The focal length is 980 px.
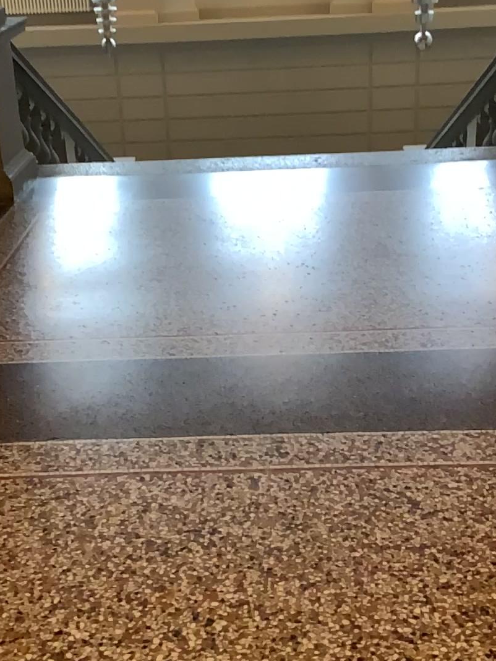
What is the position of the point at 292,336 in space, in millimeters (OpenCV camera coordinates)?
(159, 21, 3524)

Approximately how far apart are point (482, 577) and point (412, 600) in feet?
0.59

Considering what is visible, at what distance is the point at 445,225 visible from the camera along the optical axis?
454cm

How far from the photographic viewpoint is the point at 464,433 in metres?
2.86

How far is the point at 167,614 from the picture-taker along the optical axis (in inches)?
86.9

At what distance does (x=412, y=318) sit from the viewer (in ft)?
11.9

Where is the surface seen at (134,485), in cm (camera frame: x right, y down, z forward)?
(-31, 42, 269)

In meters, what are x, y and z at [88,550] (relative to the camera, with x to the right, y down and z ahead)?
(-0.39, 0.54, 2.43)

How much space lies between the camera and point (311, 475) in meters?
2.70

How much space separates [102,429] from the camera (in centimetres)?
295

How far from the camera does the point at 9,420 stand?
9.96 ft

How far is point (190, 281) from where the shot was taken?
4.07 meters

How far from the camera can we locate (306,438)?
113 inches
